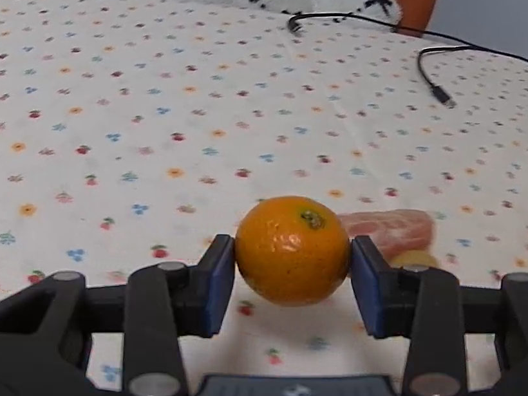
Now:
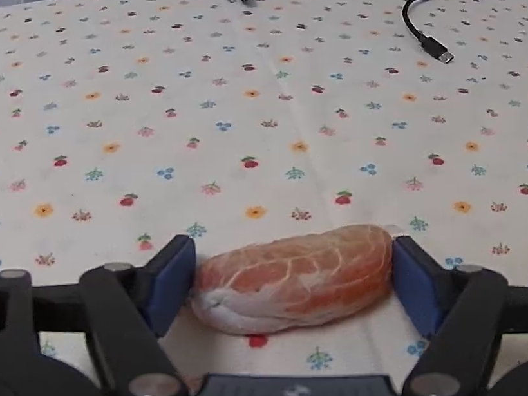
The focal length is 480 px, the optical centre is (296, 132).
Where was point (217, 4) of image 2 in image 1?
[270, 29]
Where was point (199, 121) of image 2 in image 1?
[281, 123]
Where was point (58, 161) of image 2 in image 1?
[176, 137]
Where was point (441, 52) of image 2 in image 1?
[446, 99]
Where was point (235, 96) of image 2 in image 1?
[304, 109]
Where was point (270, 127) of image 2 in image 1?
[334, 136]
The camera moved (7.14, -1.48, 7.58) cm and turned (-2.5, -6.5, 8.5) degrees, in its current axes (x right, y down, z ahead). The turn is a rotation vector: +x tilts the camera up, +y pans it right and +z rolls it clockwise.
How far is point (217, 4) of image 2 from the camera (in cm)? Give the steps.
Match in image 1: (270, 29)
Lens distortion: small
Corrected for the turn = (270, 29) rotated by (2.5, 6.5, -8.5) degrees = (308, 8)
Parallax in x = 308 - 217 = 91 px
Pixels from centre = 308 - 296 = 12 px
Depth = (focal length · move right - pixels from centre · move ahead) / parallax = (480 · 7.14 - 12 · 7.58) / 91 = (3427.2 - 90.96) / 91 = 3336.24 / 91 = 36.7 cm
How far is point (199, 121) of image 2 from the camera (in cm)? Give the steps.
Match in image 1: (281, 123)
Lens distortion: small
Corrected for the turn = (281, 123) rotated by (2.5, 6.5, -8.5) degrees = (333, 100)
Parallax in x = 333 - 199 = 134 px
Pixels from centre = 333 - 296 = 37 px
Depth = (focal length · move right - pixels from centre · move ahead) / parallax = (480 · 7.14 - 37 · 7.58) / 134 = (3427.2 - 280.46) / 134 = 3146.74 / 134 = 23.5 cm
